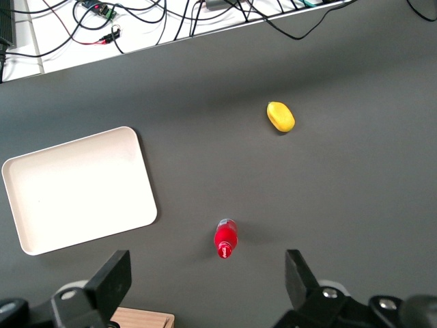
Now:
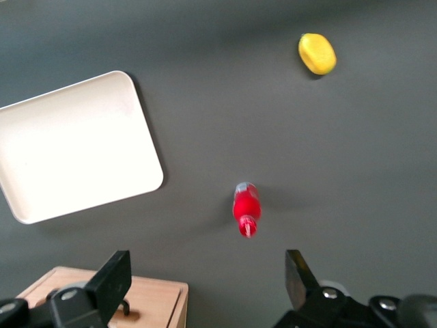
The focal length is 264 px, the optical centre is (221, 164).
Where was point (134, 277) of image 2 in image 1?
[124, 308]
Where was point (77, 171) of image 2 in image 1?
[83, 207]
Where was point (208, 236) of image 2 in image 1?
[194, 268]
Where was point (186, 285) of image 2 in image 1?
[172, 315]
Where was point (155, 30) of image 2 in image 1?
[156, 97]
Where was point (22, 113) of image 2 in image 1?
[42, 159]
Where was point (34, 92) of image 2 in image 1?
[55, 142]
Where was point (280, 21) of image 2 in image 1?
[252, 92]
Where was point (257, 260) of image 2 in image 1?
[237, 290]
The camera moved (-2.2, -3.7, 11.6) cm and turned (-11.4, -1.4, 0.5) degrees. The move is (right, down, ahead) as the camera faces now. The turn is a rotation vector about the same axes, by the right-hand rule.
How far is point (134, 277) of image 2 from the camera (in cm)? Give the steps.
Same point in image 1: (124, 308)
Lens distortion: small
Without the rotation = (124, 308) rotated by (11.4, 1.4, -0.5) degrees = (140, 246)
Shift in y = 246 - 277 = -31 px
Pixels from centre = 246 - 164 = 82 px
Depth = (focal length * move down - pixels from centre * move ahead) / shift = (264 * (-3.7) - 82 * 11.6) / (-31) = (-976.8 - 951.2) / (-31) = -1928 / (-31) = 62.2 cm
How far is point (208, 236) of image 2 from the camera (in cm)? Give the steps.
Same point in image 1: (194, 268)
Lens distortion: small
Without the rotation = (194, 268) rotated by (11.4, 1.4, -0.5) degrees = (202, 211)
Shift in y = 211 - 236 = -25 px
Pixels from centre = 211 - 164 = 47 px
Depth = (focal length * move down - pixels from centre * move ahead) / shift = (264 * (-3.7) - 47 * 11.6) / (-25) = (-976.8 - 545.2) / (-25) = -1522 / (-25) = 60.9 cm
